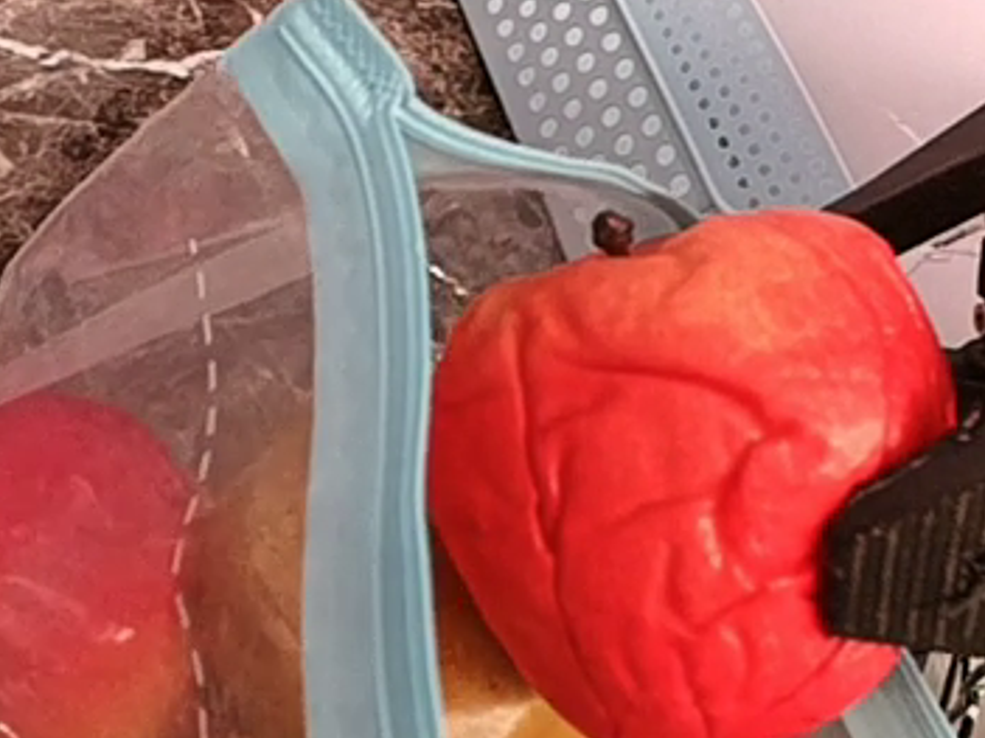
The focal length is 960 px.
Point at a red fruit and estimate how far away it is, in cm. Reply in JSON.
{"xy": [658, 419], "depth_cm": 9.2}
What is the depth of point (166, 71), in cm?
27.4
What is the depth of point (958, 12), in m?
0.602
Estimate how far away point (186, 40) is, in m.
0.285
